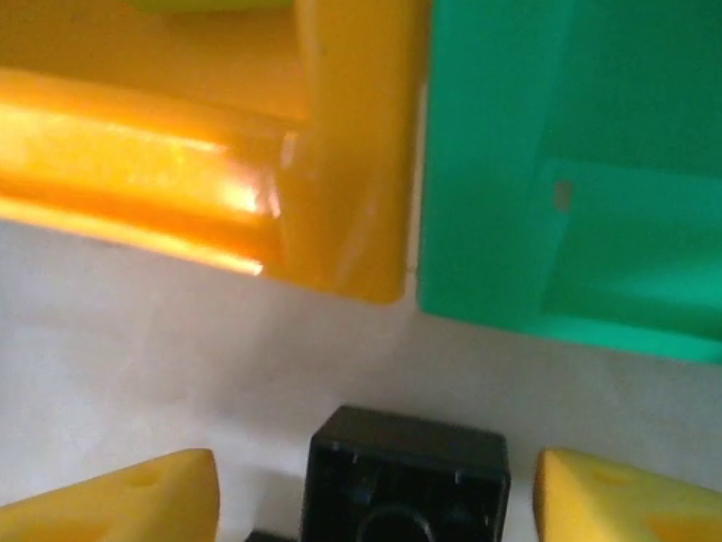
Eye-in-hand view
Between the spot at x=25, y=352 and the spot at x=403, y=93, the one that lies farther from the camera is the spot at x=25, y=352.
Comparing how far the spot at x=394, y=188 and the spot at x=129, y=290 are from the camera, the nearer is the spot at x=394, y=188.
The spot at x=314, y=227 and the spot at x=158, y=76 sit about 0.07m from each other.
